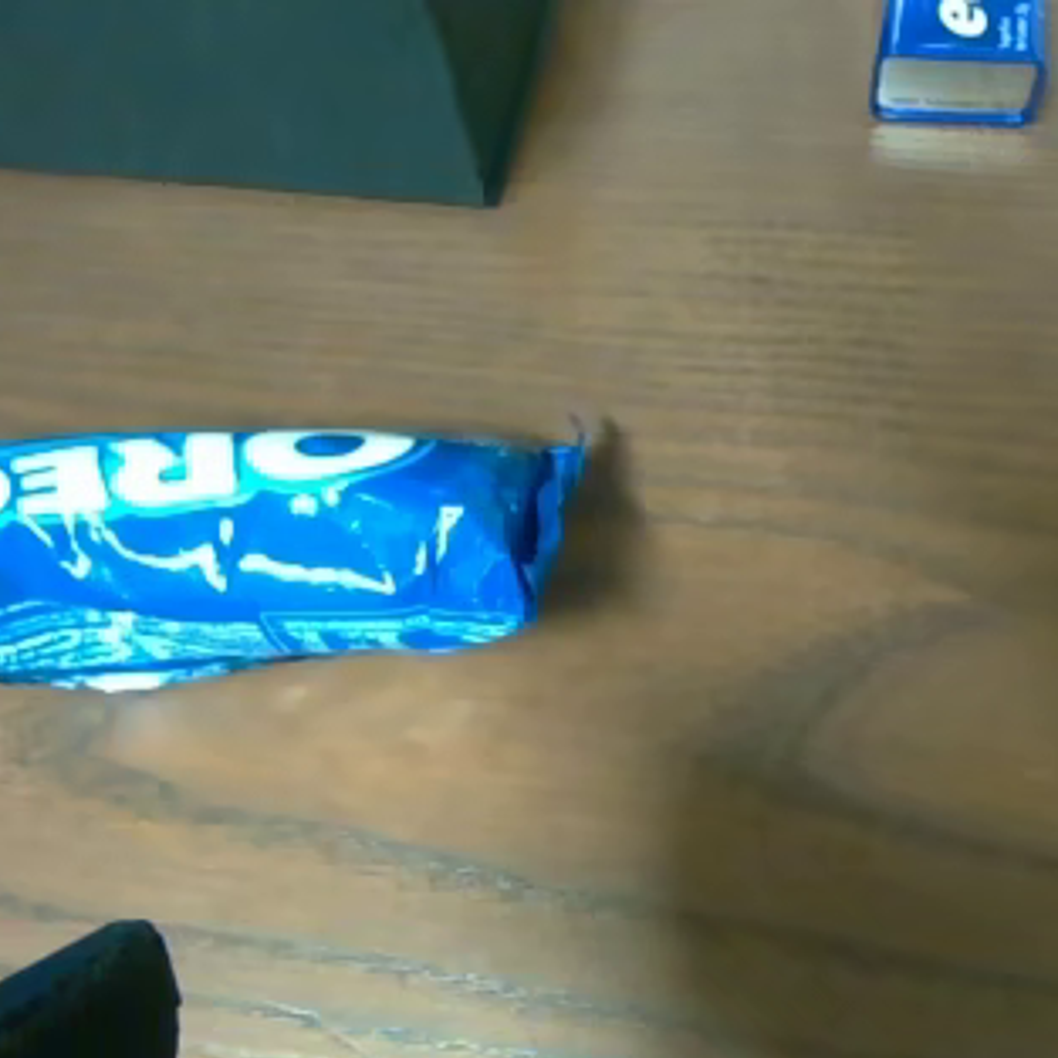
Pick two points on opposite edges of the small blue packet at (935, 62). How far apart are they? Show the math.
True size ~ 3.7 cm
Opposite edges: (877, 62), (1042, 62)
Size in pixels = 1042 - 877 = 165 px
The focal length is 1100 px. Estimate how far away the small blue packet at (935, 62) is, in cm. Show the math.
Depth = focal length * true size / size in pixels = 1100 * 3.7 / 165 = 24.7 cm
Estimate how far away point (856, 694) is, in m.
0.213
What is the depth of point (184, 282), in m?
0.259
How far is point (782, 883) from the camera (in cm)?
20.0
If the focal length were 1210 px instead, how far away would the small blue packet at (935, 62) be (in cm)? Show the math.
Depth = focal length * true size / size in pixels = 1210 * 3.7 / 165 = 27.1 cm
